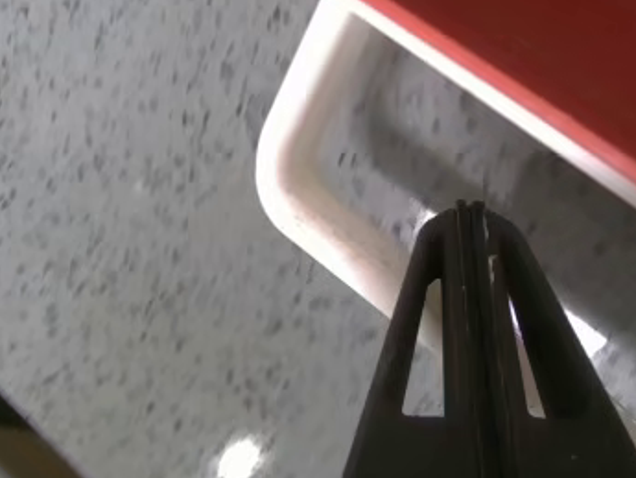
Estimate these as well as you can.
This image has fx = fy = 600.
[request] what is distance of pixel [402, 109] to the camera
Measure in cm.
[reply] roughly 15.0 centimetres
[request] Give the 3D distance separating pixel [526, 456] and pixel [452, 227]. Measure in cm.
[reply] roughly 5.3 centimetres
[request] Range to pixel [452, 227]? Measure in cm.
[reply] roughly 11.4 centimetres
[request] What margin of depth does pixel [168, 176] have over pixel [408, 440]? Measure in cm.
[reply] roughly 11.6 centimetres
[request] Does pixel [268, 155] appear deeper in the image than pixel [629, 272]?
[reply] yes
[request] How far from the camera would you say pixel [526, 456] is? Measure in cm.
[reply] roughly 6.9 centimetres
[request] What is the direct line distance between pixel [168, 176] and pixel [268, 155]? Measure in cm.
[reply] roughly 4.8 centimetres
